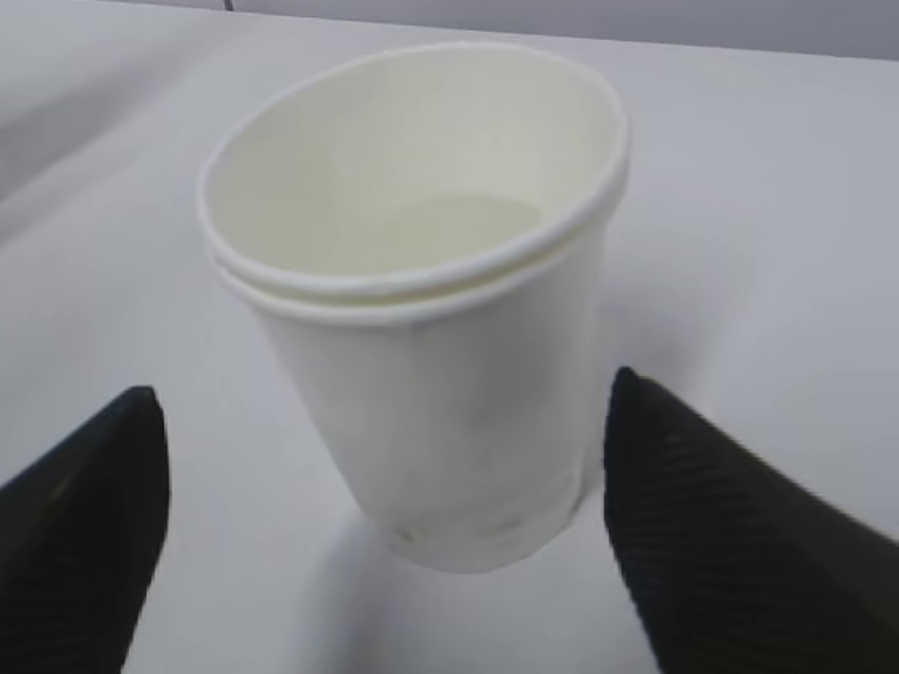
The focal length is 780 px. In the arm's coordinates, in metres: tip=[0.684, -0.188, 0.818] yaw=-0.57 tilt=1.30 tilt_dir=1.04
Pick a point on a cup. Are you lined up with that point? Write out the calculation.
Cup: pixel (421, 309)
Spot straight below the gripper: (427, 612)
Offset right in the image ≈ 0.008 m
Offset up in the image ≈ 0.011 m
Image right, in the arm's axes = (cos(yaw), sin(yaw)) = (cos(-0.57), sin(-0.57)) = (0.842, -0.540)
Image up, in the arm's axes = (-sin(yaw), cos(yaw)) = (0.540, 0.842)
Move = offset right · image right + offset up · image up = 0.008 · (0.842, -0.540) + 0.011 · (0.540, 0.842) = (0.013, 0.005) m
Goal = tip + move = (0.684, -0.188) + (0.013, 0.005) = (0.697, -0.183) m
Distance to move = √(0.013² + 0.005²) = 0.014 m
Lined up (within 0.02 m)? 0.014 < 0.02, so yes
